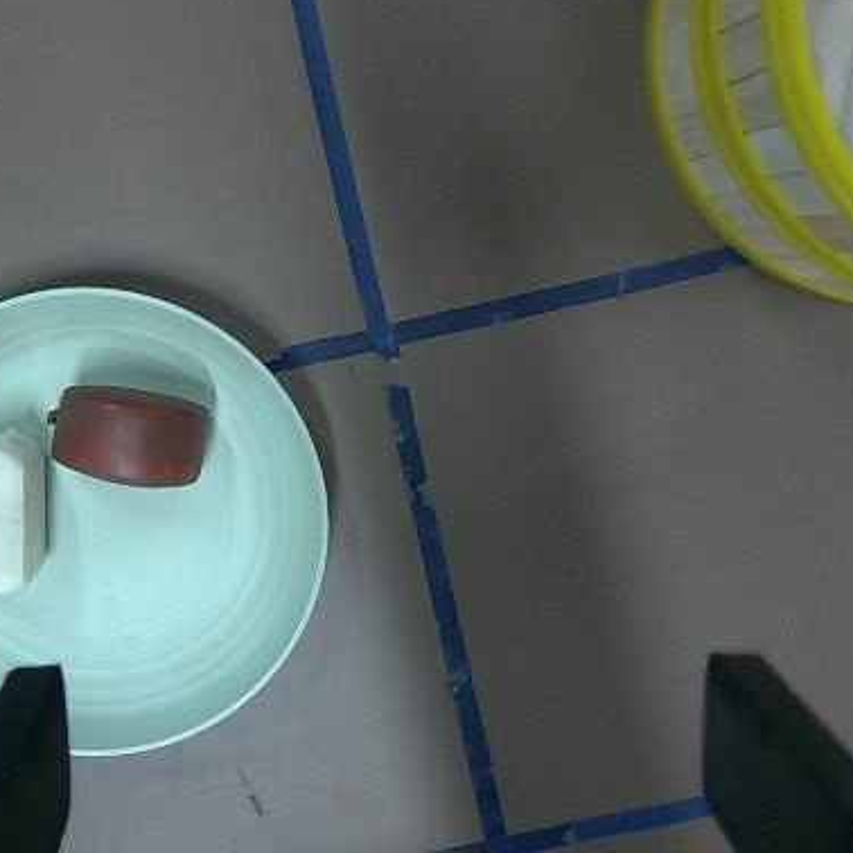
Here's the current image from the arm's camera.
teleop check: sideways distance from claw to the green dish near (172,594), in cm?
Left 7.0 centimeters.

Distance of the green dish from the lens, in cm?
Approx. 46.5 centimeters.

